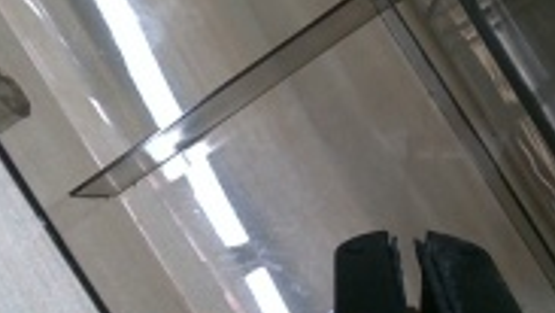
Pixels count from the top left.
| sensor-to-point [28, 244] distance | 17 centimetres |
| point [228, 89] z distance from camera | 16 centimetres |
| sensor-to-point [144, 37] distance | 17 centimetres |
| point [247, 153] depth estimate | 16 centimetres |
